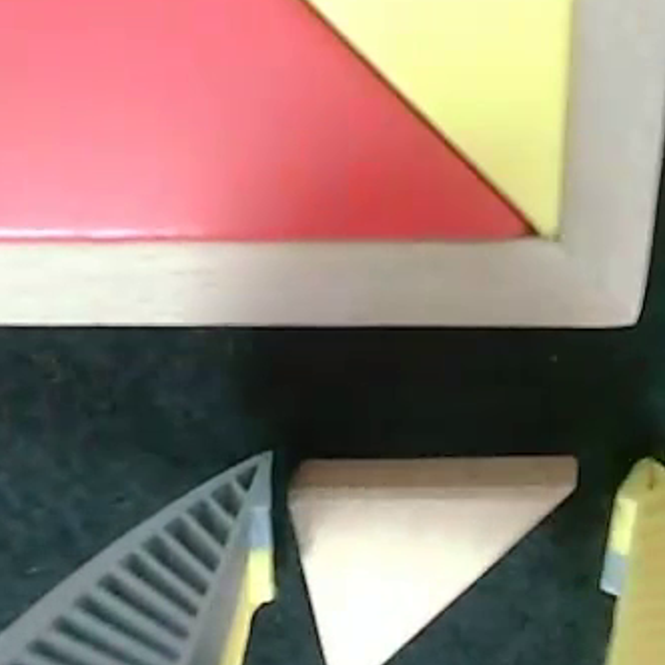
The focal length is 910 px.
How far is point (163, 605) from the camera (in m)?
0.093
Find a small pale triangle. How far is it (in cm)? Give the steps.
Position in the image: (409, 545)
Opposite edges: (346, 459), (464, 590)
Span in pixels = √((464 − 346)² + (590 − 459)²) = 176 px
Physical span ≈ 2.3 cm
Depth = focal length × physical span ÷ span in pixels = 910 × 2.3 ÷ 176 = 11.9 cm
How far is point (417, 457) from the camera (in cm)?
11.7
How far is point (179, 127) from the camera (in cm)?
9.8
